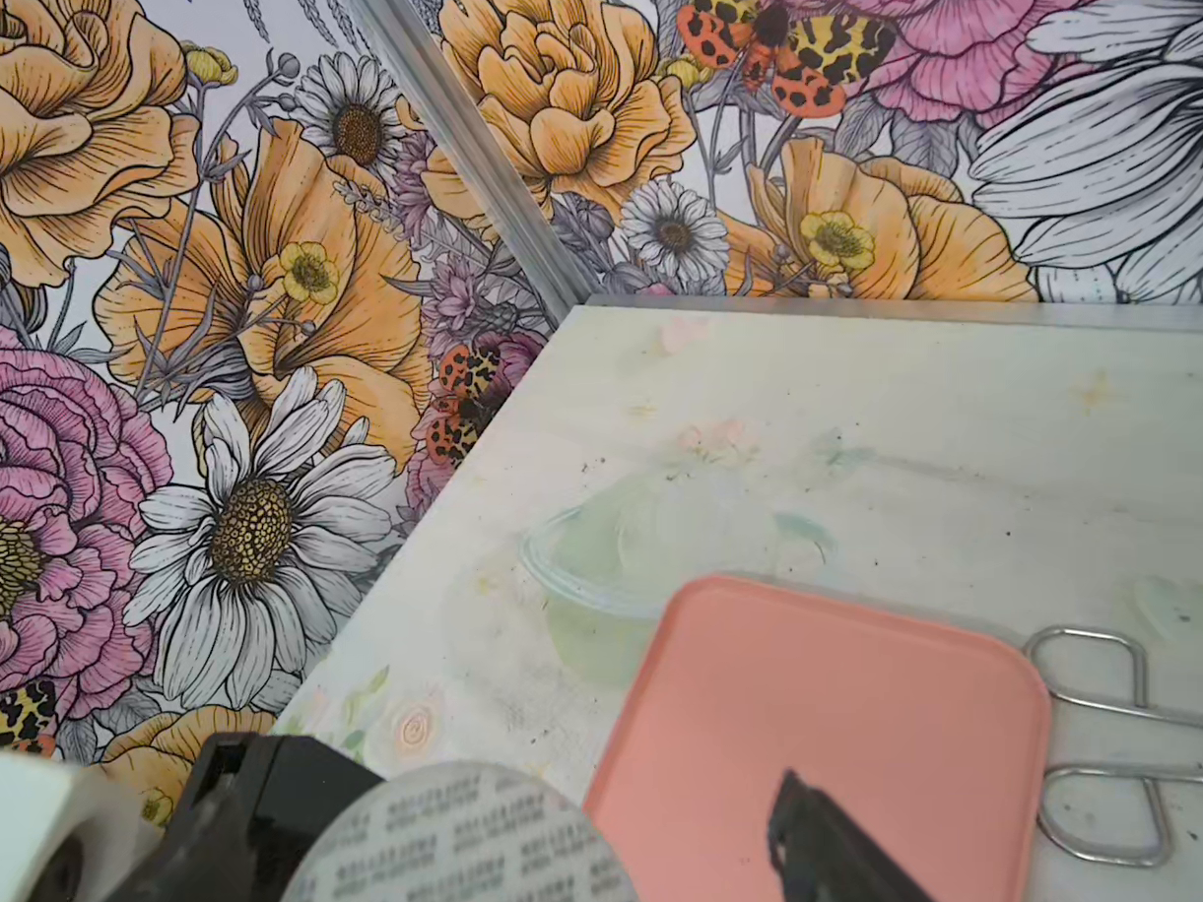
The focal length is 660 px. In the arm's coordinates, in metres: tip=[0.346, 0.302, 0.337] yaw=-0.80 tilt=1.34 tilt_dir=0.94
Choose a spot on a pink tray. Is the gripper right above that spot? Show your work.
Pink tray: pixel (902, 710)
Spot straight below the gripper: (527, 822)
Error right in the picture ≈ 0.037 m
Error up in the picture ≈ 0.143 m
Picture right, in the arm's axes = (cos(yaw), sin(yaw)) = (cos(-0.80), sin(-0.80)) = (0.697, -0.717)
Picture up, in the arm's axes = (-sin(yaw), cos(yaw)) = (0.717, 0.697)
Move = error right × picture right + error up × picture up = 0.037 × (0.697, -0.717) + 0.143 × (0.717, 0.697) = (0.128, 0.073) m
Goal = tip + move = (0.346, 0.302) + (0.128, 0.073) = (0.474, 0.375) m
Length of the move = √(0.128² + 0.073²) = 0.147 m
Lined up (within 0.02 m)? 0.147 ≥ 0.02, so no
